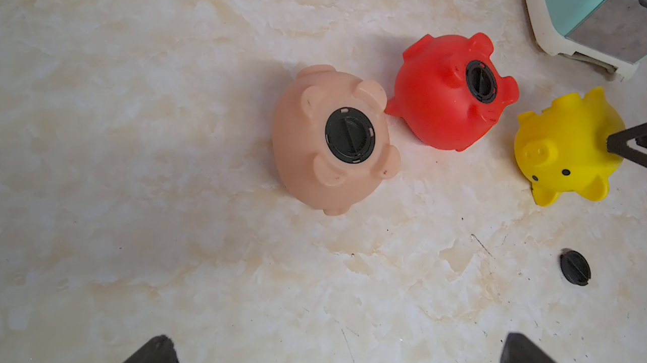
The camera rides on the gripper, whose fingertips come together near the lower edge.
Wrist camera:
Prompt: To grab the yellow pig located at (560, 141), do I steer left or right? Format: JSON
Response: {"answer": "right"}

Prompt: Is the black plug located at (349, 134) leftward or rightward of the gripper? Format: JSON
Response: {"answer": "right"}

